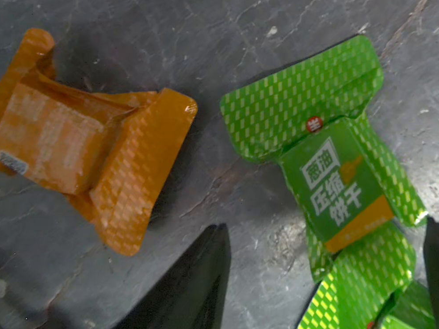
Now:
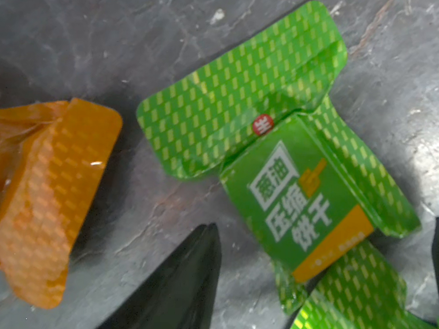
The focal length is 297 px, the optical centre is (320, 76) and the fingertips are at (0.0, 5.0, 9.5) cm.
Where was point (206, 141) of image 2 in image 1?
[268, 131]
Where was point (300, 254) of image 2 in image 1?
[334, 228]
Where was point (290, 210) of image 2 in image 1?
[330, 192]
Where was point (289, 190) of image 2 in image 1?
[332, 176]
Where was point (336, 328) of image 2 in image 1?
[357, 286]
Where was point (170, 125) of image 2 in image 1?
[243, 116]
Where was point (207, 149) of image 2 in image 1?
[268, 137]
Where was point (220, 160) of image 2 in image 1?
[279, 147]
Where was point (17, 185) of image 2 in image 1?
[116, 153]
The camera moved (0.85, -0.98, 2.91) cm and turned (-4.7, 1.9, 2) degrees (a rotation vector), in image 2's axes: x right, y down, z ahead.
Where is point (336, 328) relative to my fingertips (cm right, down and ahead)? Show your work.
In image 1: (357, 286)
Lens distortion: small
With the camera's turn undone = (357, 286) rotated by (4.7, -1.9, -2) degrees = (352, 250)
Parallax in y = 250 − 328 = -78 px
Pixels from centre = 250 − 76 = 174 px
Depth = (focal length × move down − pixels from centre × move ahead) / parallax = (297 × (-0.98) − 174 × 2.91) / (-78) = (-291.06 − 506.34) / (-78) = -797.4 / (-78) = 10.2 cm
Right of the camera ≈ 0.5 cm
Down from the camera ≈ 8.1 cm
Offset = (right, down, depth) − fingertips = (0.5, 8.1, 10.2) − (0.0, 5.0, 9.5) = (0.5, 3.1, 0.7) cm
Between the fingers? no
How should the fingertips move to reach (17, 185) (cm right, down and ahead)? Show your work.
In image 1: (116, 153)
Lens distortion: small
With the camera's turn undone = (116, 153) rotated by (4.7, -1.9, -2) degrees = (108, 136)
Parallax in x = 108 − 17 = 91 px
Pixels from centre = 108 − 320 = -212 px
Depth = (focal length × move right − pixels from centre × move ahead) / parallax = (297 × 0.85 − (-212) × 2.91) / 91 = (252.45 − (-616.92)) / 91 = 869.37 / 91 = 9.6 cm
Right of the camera ≈ -9.9 cm
Down from the camera ≈ 3.3 cm
Offset = (right, down, depth) − fingertips = (-9.9, 3.3, 9.6) − (0.0, 5.0, 9.5) = (-9.9, -1.7, 0.1) cm
Between the fingers? no
